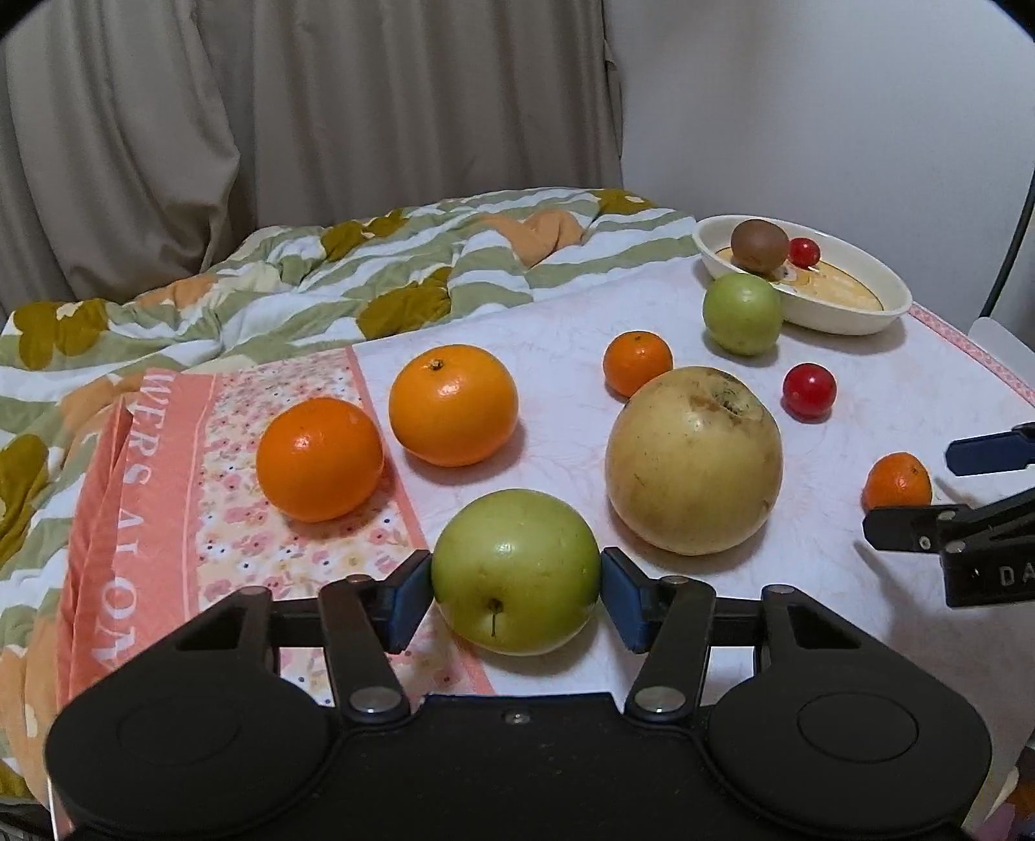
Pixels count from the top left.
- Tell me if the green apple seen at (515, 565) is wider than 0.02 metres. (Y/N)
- Y
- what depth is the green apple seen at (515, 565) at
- 0.127 metres
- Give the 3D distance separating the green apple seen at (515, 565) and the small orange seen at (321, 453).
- 0.103 metres
